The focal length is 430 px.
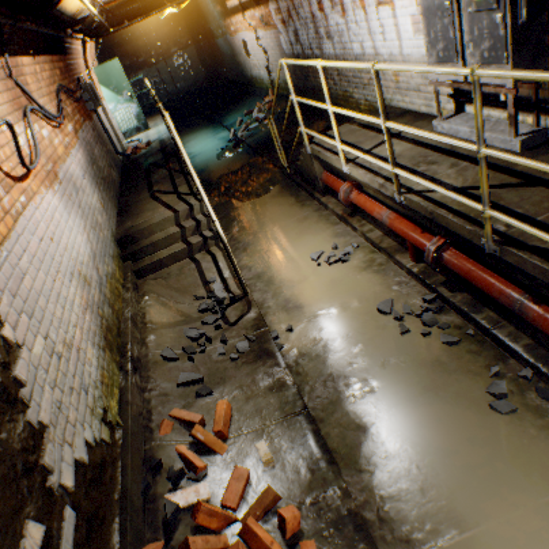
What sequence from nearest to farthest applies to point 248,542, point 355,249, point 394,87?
point 248,542, point 355,249, point 394,87

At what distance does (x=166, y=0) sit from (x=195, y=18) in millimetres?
10188

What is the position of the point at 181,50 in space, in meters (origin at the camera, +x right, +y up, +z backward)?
(-4.07, 9.61, -18.49)

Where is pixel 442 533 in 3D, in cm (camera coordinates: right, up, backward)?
(102, -161, -282)

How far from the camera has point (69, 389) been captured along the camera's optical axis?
2.82m

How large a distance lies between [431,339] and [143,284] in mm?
3630

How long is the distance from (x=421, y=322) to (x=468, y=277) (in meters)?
0.60

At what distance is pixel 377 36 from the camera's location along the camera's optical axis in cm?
635

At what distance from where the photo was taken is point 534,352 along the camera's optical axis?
11.7ft

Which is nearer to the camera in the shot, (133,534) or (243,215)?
(133,534)

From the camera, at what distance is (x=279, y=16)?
31.2 ft

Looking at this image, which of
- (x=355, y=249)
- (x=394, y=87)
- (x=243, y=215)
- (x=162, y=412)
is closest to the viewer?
(x=162, y=412)

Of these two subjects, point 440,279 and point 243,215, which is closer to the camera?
point 440,279

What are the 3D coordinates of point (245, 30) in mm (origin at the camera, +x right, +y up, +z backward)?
(-889, 6946, -12474)

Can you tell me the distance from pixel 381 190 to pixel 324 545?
3.47 meters

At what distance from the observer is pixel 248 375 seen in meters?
4.24

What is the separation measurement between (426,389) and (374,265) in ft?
6.39

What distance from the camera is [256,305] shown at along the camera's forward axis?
17.1 ft

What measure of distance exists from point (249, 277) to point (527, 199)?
3.36 meters

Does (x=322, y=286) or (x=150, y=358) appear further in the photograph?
(x=322, y=286)

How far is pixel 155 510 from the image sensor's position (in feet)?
9.60

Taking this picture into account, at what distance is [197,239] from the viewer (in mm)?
6005

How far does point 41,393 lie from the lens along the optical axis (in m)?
2.44
